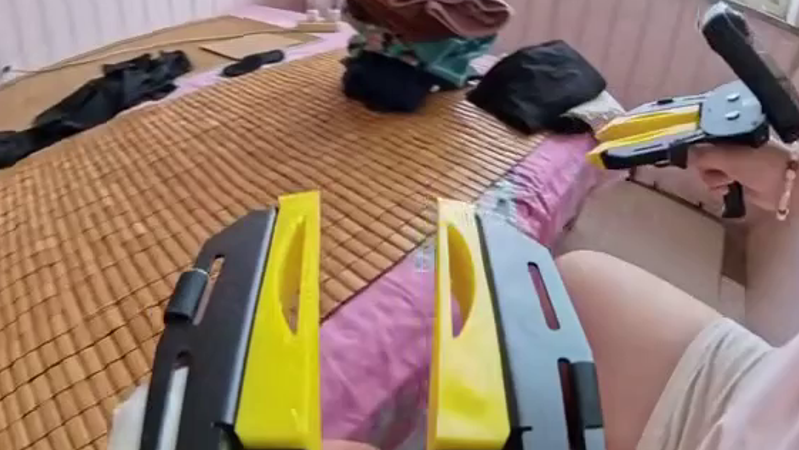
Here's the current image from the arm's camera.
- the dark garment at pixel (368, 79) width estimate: 15.1 cm
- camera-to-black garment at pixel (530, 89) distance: 103.5 cm
